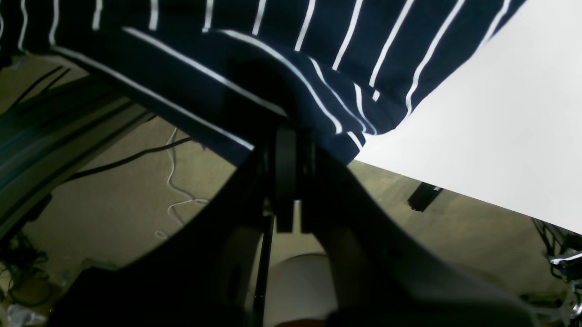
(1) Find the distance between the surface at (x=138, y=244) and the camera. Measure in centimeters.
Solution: 145.6
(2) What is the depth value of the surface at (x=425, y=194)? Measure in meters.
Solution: 1.158
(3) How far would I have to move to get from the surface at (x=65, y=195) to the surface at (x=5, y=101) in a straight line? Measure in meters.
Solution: 0.496
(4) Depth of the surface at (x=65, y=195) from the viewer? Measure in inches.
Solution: 49.5
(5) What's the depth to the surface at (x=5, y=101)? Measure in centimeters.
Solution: 98.5
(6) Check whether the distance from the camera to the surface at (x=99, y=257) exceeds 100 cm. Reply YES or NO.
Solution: YES.
